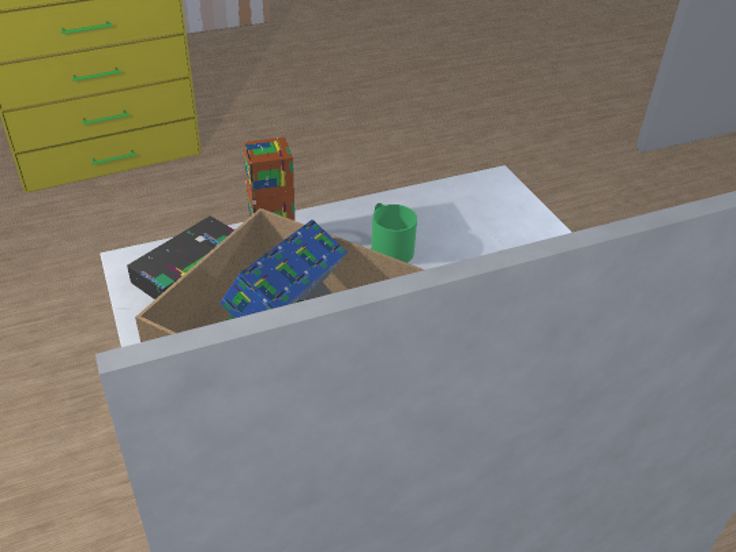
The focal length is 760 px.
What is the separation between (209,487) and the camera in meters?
0.640

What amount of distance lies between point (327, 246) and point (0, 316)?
5.071ft

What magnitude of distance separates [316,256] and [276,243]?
0.174 metres

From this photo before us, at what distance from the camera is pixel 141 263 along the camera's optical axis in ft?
4.100

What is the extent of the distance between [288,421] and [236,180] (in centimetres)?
231.7

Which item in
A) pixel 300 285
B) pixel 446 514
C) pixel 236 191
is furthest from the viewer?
pixel 236 191

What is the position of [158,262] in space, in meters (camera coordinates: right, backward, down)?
(-0.349, -1.254, -0.023)

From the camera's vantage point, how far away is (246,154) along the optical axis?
1235 mm

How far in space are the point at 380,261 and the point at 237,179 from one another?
179.9 cm

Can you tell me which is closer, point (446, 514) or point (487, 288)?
point (487, 288)

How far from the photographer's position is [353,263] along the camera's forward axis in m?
1.203

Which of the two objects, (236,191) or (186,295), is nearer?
(186,295)

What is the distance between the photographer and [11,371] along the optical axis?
210.7 cm

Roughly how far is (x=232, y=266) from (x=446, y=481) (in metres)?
0.571

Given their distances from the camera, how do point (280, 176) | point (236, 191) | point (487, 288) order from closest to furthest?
point (487, 288), point (280, 176), point (236, 191)

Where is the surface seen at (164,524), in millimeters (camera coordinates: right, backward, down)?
(-174, -647, 212)

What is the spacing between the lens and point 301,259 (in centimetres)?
109.6

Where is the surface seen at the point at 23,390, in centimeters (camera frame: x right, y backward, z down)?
(-94.2, -205.8, 31.3)

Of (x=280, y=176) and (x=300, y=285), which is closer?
(x=300, y=285)

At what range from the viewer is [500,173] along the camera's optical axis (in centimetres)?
156.3

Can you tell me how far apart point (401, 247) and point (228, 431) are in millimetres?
742

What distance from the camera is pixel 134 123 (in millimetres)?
2760

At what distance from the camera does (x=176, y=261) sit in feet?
4.127
